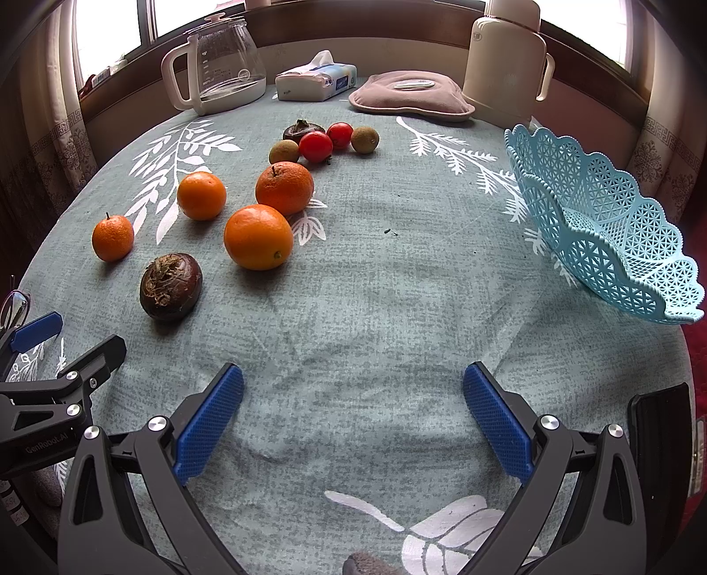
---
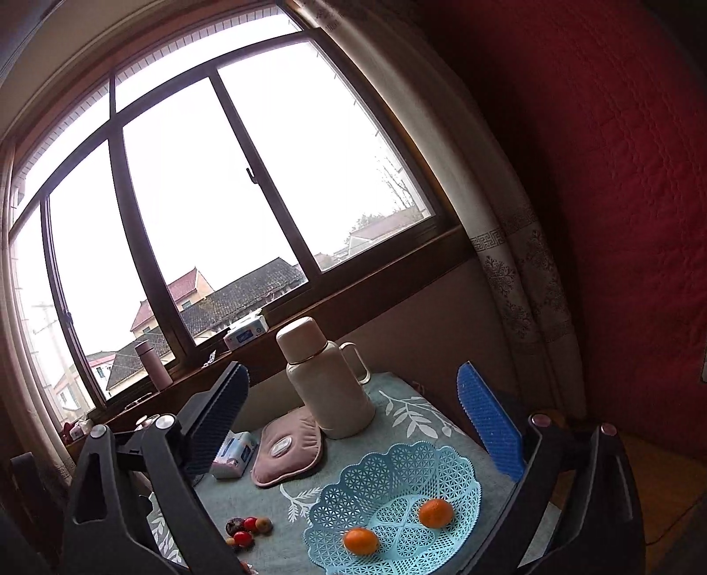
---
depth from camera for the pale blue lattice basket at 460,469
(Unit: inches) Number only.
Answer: 10.0
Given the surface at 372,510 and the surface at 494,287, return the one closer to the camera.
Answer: surface at 372,510
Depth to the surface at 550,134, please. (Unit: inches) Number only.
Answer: 22.6
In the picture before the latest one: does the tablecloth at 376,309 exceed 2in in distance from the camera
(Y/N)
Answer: Y
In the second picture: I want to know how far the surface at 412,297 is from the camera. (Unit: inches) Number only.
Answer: 32.8
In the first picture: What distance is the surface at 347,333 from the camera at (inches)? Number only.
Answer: 4.9
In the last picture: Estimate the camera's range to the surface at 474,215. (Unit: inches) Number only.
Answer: 30.2
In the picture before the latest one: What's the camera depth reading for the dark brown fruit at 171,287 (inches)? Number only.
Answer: 4.7
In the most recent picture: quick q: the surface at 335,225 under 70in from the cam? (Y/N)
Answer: Y
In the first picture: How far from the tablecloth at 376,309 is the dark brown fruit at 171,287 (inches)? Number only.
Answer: 4.2
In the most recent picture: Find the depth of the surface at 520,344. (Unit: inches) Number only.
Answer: 32.1
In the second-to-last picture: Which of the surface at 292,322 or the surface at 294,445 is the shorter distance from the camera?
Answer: surface at 294,445
